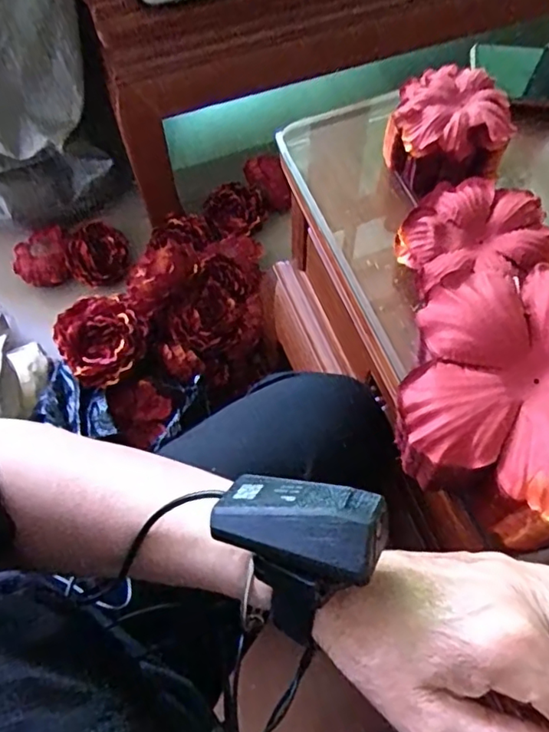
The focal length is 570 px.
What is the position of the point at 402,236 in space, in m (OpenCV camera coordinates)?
(0.093, -0.095, 0.417)

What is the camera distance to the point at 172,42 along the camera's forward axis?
0.780 meters

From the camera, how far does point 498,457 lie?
285 mm

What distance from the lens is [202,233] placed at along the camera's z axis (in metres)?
1.039

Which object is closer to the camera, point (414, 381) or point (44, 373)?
point (414, 381)

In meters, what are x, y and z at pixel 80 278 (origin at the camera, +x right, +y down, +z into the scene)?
(-0.345, -0.156, 1.013)

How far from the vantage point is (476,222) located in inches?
15.45

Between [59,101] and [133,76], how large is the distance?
0.375 ft

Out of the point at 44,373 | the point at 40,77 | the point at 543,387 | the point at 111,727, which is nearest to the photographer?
the point at 111,727

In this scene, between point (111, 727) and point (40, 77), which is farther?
point (40, 77)

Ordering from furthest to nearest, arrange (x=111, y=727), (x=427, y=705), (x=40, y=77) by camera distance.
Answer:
(x=40, y=77) → (x=111, y=727) → (x=427, y=705)

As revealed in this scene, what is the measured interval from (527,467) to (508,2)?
35.99 inches

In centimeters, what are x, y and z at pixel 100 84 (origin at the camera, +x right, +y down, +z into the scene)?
(-26.8, -43.1, 87.5)

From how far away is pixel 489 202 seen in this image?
39.8 centimetres

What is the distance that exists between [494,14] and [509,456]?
35.67 inches

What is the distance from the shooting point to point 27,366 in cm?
88.3

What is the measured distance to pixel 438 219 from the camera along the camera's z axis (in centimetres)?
40.4

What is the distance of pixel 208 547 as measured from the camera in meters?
0.264

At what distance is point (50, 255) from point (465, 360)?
34.91 inches

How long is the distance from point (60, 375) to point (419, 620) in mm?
755

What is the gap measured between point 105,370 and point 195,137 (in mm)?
585

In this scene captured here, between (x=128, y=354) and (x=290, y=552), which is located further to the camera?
(x=128, y=354)

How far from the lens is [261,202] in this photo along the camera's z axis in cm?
109.5
